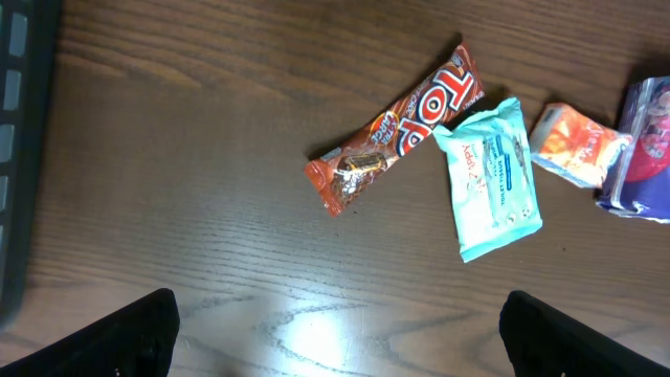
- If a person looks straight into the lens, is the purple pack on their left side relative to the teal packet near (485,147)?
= yes
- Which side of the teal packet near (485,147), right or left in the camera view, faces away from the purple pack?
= left
